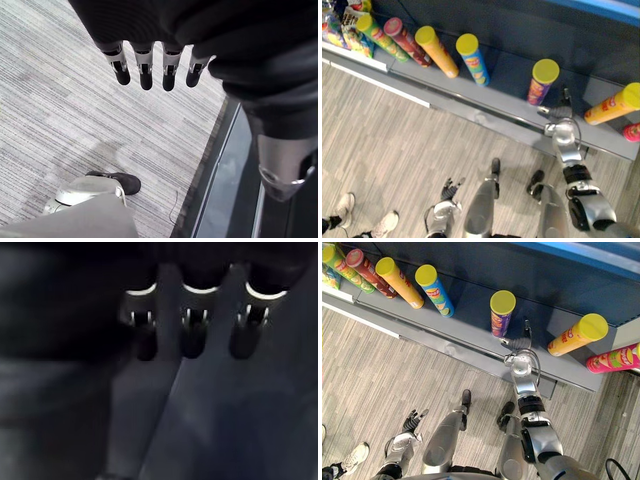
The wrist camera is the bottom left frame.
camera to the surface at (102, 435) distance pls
6.7 centimeters.
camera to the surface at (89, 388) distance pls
5.7 centimeters.
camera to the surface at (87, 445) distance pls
6.4 centimeters.
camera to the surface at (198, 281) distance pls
13.4 centimeters.
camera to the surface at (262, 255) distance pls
8.2 centimeters.
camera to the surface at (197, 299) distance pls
14.5 centimeters.
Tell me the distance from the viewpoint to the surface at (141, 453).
36.2 centimeters.
